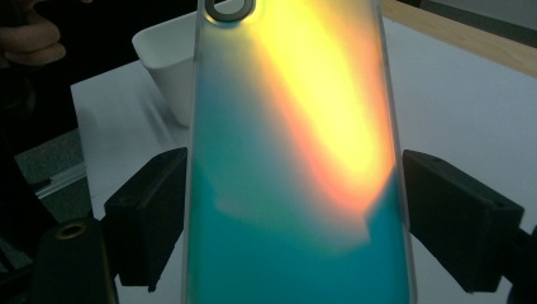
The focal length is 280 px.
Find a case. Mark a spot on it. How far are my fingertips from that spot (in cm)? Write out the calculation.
Where the fingertips would meet: pixel (289, 167), depth ≈ 11.2 cm
Case: pixel (298, 157), depth ≈ 7.9 cm
Forward = object depth − fingertip depth = 7.9 − 11.2 = -3.3 cm
Right of the fingertips ≈ 0.0 cm
Down from the fingertips ≈ -0.5 cm
Distance = √(forward² + right² + down²) = √((-3.3)² + 0.0² + (-0.5)²) = 3.3 cm
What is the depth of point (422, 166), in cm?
7.8
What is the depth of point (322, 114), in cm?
8.2
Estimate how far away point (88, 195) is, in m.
1.224
